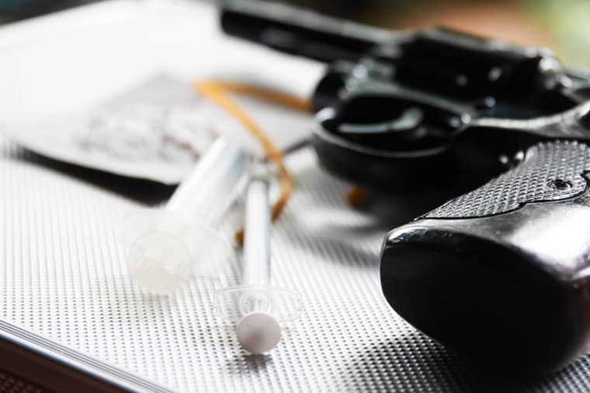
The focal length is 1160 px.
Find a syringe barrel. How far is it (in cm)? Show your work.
Location: (257, 233)
Edges: (255, 284), (258, 175)
Size in the image = √((258 − 255)² + (284 − 175)²) = 109 px
Actual size ≈ 2.8 cm
Distance from the camera = focal length × actual size ÷ size in the image = 1160 × 2.8 ÷ 109 = 29.8 cm
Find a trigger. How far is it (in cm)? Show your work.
Location: (387, 125)
Edges: (338, 130), (423, 117)
Size in the image = √((423 − 338)² + (130 − 117)²) = 86 px
Actual size ≈ 2.4 cm
Distance from the camera = focal length × actual size ÷ size in the image = 1160 × 2.4 ÷ 86 = 32.4 cm
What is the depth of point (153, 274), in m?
0.269
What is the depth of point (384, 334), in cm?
26.2
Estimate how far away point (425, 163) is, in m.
0.313
